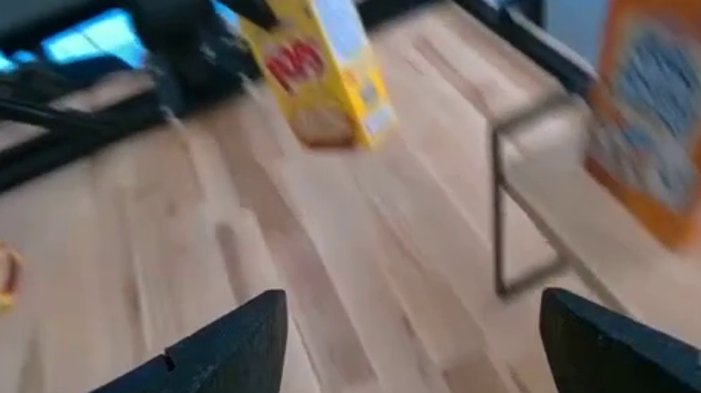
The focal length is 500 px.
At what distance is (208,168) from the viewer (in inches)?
23.50

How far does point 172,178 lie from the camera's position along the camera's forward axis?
599 millimetres

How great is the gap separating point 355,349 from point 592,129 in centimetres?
24.5

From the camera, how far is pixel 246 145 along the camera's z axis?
60.9 centimetres

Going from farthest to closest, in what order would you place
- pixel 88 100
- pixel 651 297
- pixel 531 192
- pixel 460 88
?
1. pixel 88 100
2. pixel 460 88
3. pixel 531 192
4. pixel 651 297

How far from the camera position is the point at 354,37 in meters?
0.35

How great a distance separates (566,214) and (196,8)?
1.660 feet

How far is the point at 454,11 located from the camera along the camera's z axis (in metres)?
0.70

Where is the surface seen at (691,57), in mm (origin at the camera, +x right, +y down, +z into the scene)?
(124, -51, 178)

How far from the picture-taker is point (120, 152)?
0.66 meters

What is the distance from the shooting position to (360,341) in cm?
40.2

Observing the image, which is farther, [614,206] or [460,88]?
[460,88]

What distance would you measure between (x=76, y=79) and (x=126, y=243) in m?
0.42

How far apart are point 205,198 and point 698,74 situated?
0.48 metres

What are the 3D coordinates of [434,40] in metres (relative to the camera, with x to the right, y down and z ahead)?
(0.111, -0.205, 0.664)

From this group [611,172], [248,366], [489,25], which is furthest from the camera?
[489,25]

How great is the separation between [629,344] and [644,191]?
0.621 ft

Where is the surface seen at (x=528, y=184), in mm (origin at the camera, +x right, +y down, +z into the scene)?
(102, -6, 281)

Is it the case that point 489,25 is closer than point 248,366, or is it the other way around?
point 248,366

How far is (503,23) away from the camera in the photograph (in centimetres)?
62.9

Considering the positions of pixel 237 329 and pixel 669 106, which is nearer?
pixel 237 329

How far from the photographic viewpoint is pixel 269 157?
584 mm

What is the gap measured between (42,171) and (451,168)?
1.741 ft
